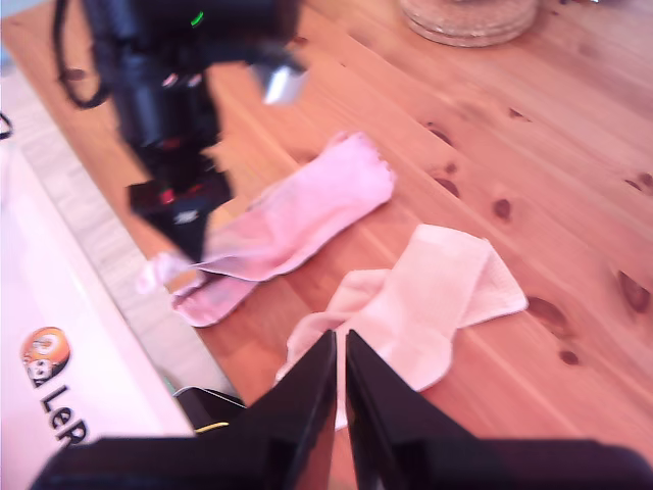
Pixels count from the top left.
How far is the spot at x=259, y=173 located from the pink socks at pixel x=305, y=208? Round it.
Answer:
8 cm.
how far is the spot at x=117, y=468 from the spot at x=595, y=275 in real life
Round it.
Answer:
43 cm.
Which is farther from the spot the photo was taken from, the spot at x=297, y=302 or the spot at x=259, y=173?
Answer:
The spot at x=259, y=173.
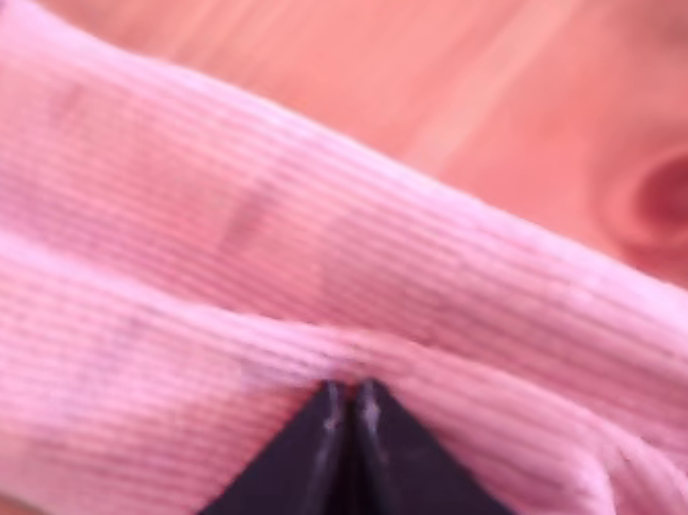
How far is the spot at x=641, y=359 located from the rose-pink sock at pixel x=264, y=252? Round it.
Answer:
5 cm.
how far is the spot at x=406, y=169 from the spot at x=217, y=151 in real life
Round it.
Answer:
3 cm.
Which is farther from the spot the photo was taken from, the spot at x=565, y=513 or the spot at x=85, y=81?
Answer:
The spot at x=85, y=81.
